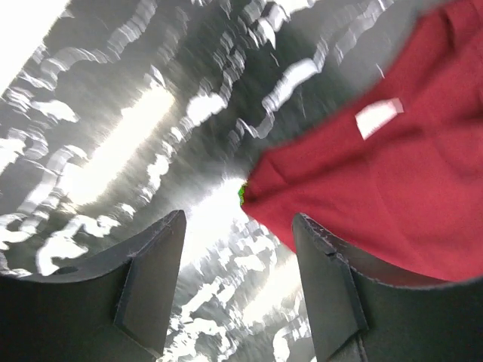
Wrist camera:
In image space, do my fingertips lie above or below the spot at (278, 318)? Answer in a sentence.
In the picture, the fingertips are above the spot at (278, 318).

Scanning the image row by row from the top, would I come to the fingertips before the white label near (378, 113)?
No.

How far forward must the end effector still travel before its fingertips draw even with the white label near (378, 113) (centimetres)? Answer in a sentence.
The forward distance from the fingertips along the tool axis to the white label near (378, 113) is 10.9 centimetres.

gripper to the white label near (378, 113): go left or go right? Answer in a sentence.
The side of the gripper that the white label near (378, 113) is on is the right.

